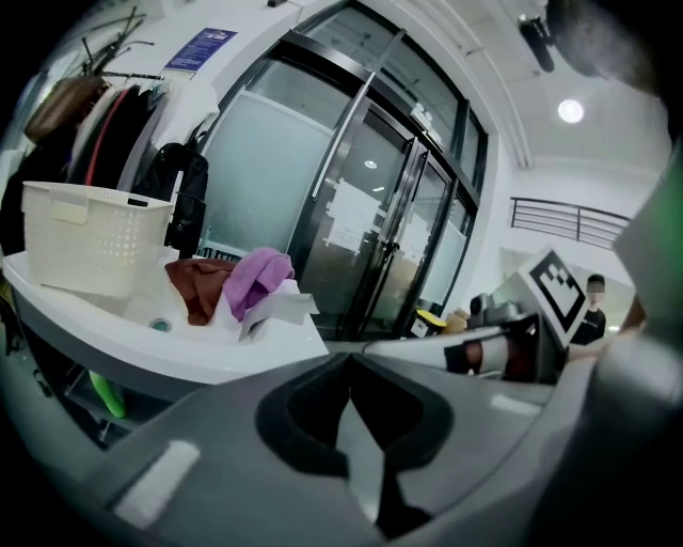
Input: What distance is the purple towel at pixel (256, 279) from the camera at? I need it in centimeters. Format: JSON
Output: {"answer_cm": 35.5}
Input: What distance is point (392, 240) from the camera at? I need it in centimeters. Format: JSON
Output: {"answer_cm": 164.4}
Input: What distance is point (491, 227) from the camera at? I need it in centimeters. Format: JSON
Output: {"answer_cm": 224.7}
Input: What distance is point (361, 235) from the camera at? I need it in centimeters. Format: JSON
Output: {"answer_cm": 149.9}
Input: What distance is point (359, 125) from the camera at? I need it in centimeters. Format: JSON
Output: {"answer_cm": 113.6}
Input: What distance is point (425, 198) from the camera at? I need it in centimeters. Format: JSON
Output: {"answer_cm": 175.2}
